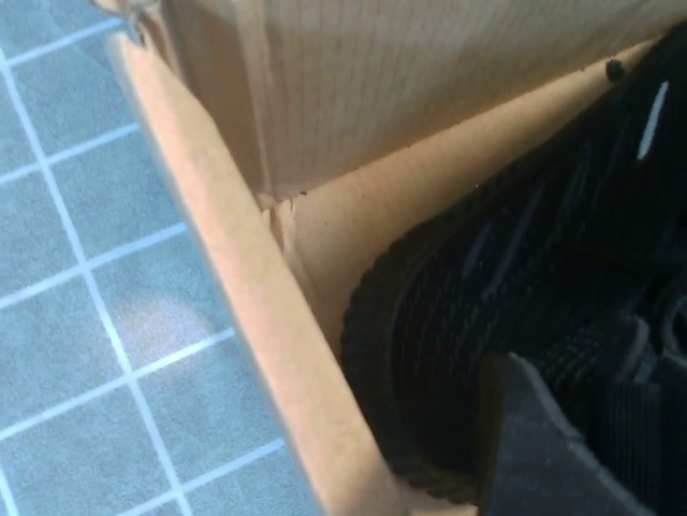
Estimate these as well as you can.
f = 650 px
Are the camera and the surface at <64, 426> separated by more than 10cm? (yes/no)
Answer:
Yes
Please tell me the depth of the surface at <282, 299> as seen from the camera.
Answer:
The surface at <282, 299> sits about 10.3cm away.
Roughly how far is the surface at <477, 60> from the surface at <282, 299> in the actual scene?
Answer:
It's about 11.2cm.
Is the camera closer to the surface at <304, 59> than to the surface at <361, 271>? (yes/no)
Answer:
Yes
